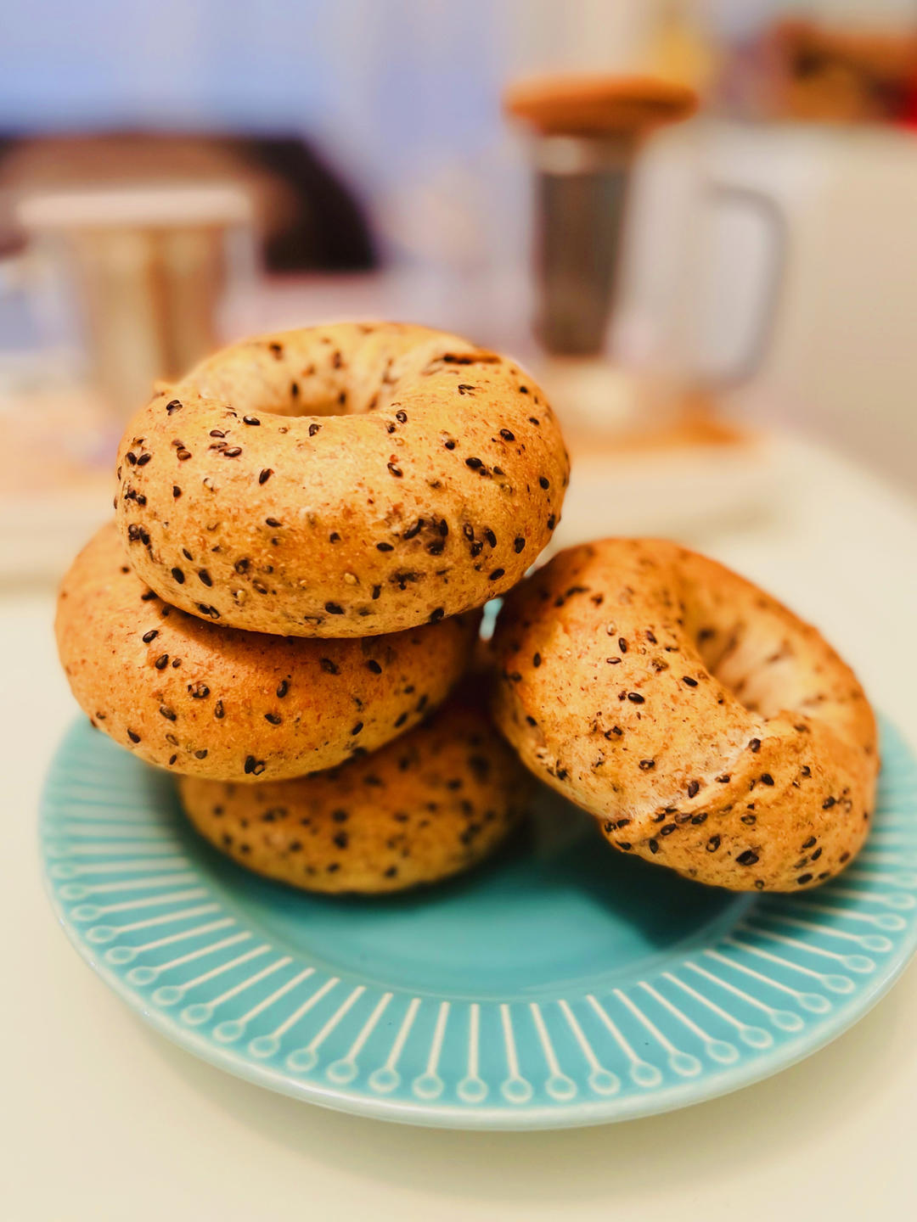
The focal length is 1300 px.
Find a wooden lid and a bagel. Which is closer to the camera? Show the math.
Wooden lid: pixel (598, 105), depth ≈ 56.1 cm
Bagel: pixel (339, 480), depth ≈ 27.9 cm
Compare the depths: 27.9 < 56.1
Closer to the camera: bagel
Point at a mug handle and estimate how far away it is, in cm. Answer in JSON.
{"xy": [770, 279], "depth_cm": 65.5}
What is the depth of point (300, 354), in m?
0.326
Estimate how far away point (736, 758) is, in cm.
29.3
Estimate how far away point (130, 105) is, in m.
0.869
